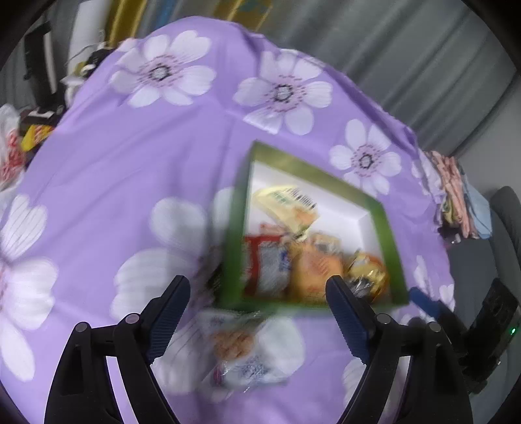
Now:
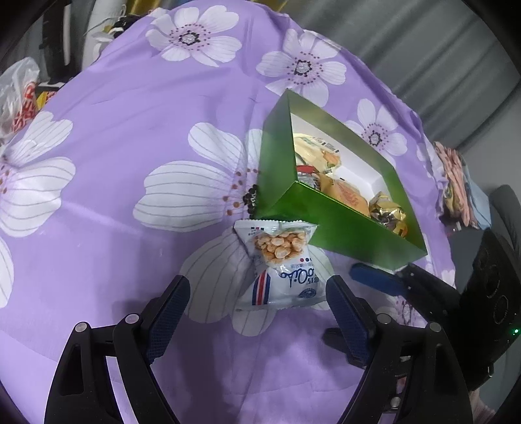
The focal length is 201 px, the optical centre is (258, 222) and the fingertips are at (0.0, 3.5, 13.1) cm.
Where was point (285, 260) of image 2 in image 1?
[234, 360]
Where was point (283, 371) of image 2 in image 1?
out of view
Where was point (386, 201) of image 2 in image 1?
[361, 264]
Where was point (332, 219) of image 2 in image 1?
[292, 310]
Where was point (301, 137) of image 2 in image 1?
[274, 193]
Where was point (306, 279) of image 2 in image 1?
[254, 373]
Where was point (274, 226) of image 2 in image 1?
[233, 317]
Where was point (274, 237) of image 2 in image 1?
[226, 339]
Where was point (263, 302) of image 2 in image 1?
[220, 385]
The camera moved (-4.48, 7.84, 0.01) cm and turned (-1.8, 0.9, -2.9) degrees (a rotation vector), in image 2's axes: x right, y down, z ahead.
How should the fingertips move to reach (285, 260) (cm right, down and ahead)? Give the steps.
In image 1: (234, 360)
Lens distortion: too large to triangulate
Estimated depth ≈ 13.5 cm
Right of the camera = (x - centre x) · depth / focal length = (285 - 258) · 13.5 / 201 = 1.8 cm
Down from the camera = (y - centre y) · depth / focal length = (260 - 222) · 13.5 / 201 = 2.6 cm
From the fingertips = (right, down, depth) - fingertips = (1.8, 2.6, 13.5) - (0.0, 3.5, 13.1) = (1.8, -0.9, 0.4) cm
Is that point where the fingertips would close? maybe
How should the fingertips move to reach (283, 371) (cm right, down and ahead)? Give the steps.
In image 1: out of view, so can't triangulate
Estimated depth ≈ 12.9 cm
Right of the camera ≈ 2.0 cm
Down from the camera ≈ 11.9 cm
From the fingertips = (right, down, depth) - fingertips = (2.0, 11.9, 12.9) - (0.0, 3.5, 13.1) = (2.0, 8.4, -0.2) cm
Is that point where the fingertips would close? no
